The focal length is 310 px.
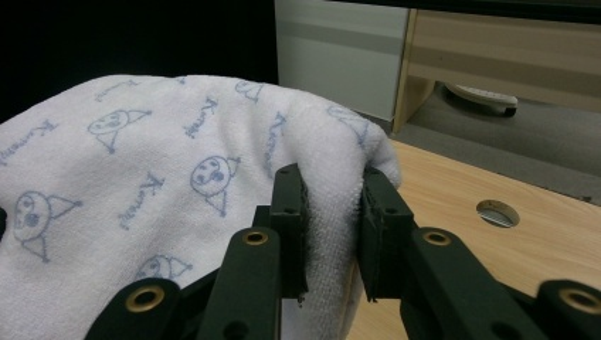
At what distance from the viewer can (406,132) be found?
1580 mm

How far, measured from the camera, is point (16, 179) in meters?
0.122

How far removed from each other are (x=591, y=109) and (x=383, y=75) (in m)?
0.771

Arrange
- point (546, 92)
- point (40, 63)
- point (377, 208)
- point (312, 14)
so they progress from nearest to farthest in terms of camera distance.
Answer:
point (377, 208)
point (40, 63)
point (546, 92)
point (312, 14)

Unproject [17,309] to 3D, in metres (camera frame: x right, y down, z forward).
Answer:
(-0.091, 0.045, 0.099)

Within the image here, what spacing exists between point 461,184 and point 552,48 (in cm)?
100.1

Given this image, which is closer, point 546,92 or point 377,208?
point 377,208

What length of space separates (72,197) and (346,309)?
11.4 centimetres

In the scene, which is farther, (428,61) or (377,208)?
(428,61)

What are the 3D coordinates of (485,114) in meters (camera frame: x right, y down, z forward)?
(1.015, -0.305, 1.676)

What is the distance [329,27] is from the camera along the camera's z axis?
1.437 meters

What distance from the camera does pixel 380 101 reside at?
4.978 feet

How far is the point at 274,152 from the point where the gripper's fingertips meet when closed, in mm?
28

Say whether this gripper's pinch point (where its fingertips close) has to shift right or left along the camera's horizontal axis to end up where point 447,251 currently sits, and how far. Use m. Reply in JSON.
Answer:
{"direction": "right", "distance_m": 0.023}

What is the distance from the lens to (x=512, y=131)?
1546mm

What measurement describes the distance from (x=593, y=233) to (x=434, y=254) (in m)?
0.446

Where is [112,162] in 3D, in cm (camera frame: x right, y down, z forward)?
(-8.1, -0.3, 13.2)

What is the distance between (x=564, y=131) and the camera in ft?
5.002

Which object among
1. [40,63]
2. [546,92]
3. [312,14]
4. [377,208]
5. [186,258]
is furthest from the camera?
[312,14]

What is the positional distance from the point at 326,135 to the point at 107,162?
9.7cm

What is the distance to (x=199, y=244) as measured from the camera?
4.26 inches

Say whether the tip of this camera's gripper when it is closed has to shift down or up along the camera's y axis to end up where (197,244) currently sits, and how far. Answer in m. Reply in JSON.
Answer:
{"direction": "down", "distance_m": 0.020}

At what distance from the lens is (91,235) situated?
0.116 metres

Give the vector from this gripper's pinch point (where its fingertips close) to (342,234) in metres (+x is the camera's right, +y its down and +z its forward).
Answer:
(0.004, 0.012, -0.022)

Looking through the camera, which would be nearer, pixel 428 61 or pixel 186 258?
pixel 186 258

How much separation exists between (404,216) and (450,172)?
440mm

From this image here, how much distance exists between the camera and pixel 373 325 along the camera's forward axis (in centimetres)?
29.6
